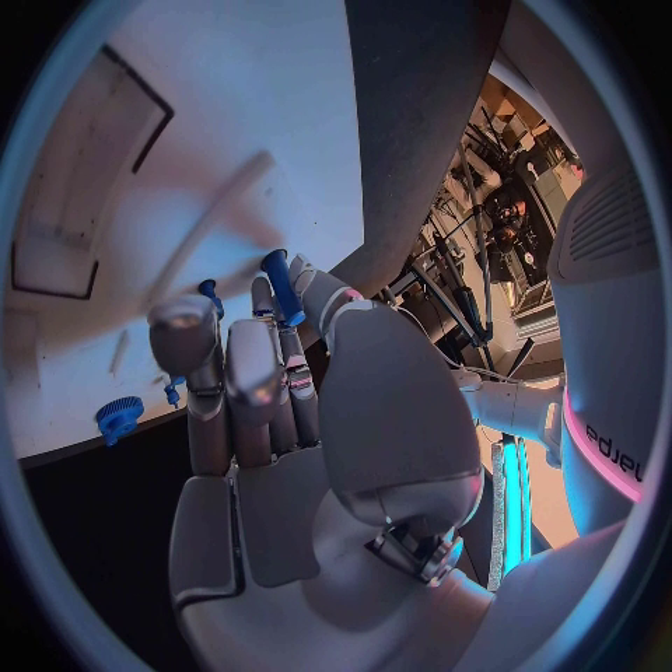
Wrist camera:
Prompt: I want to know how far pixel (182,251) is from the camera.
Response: Approximately 7.7 cm.

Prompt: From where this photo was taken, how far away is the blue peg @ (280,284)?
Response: Approximately 12.0 cm.

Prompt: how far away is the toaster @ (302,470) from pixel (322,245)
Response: Not in this picture.

